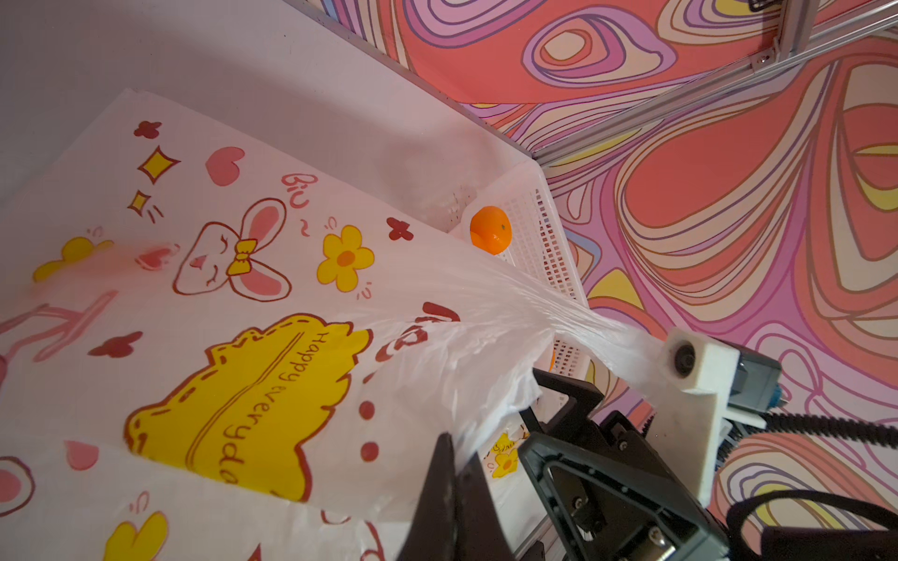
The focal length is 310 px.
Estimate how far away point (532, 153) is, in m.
0.815
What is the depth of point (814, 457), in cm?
48.4
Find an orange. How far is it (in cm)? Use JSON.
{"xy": [491, 226], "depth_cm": 52.5}
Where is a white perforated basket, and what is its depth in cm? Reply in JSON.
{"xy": [538, 252], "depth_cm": 58.9}
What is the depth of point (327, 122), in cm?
36.8
